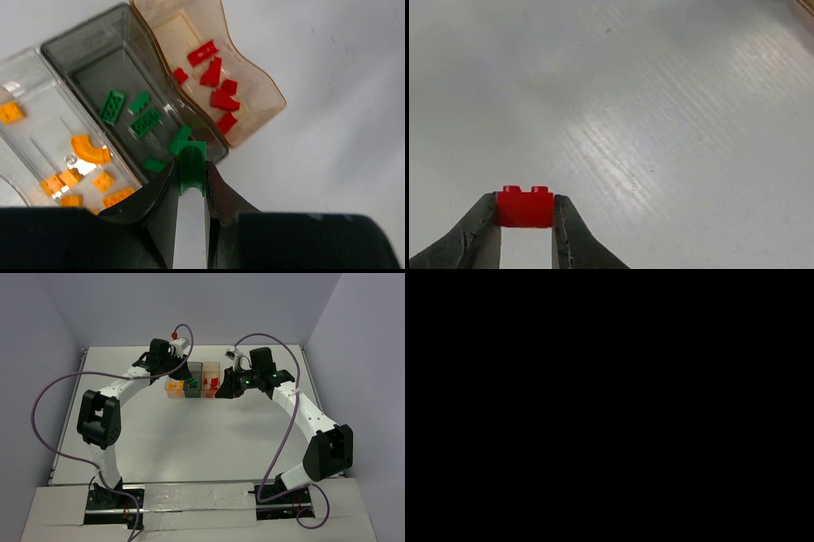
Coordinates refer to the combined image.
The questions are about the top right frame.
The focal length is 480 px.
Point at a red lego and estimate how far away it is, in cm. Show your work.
Pixel: (524, 206)
Opposite edges: (496, 206), (553, 208)
Size in pixels = sqrt((553 - 496)^2 + (208 - 206)^2) = 57 px
Actual size ≈ 1.6 cm
Depth = focal length * actual size / size in pixels = 480 * 1.6 / 57 = 13.5 cm
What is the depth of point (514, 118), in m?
0.398
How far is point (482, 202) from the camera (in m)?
0.136
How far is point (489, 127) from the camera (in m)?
0.411
